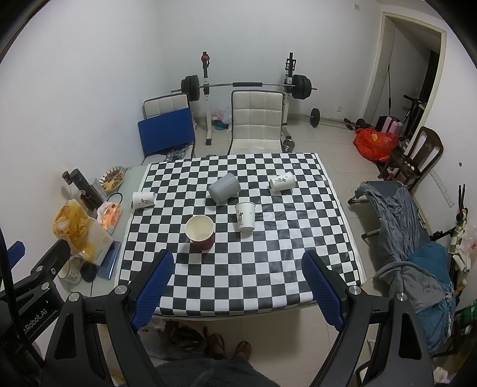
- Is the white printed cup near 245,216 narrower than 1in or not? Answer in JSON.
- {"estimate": false}
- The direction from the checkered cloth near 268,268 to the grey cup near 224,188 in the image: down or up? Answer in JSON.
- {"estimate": "up"}
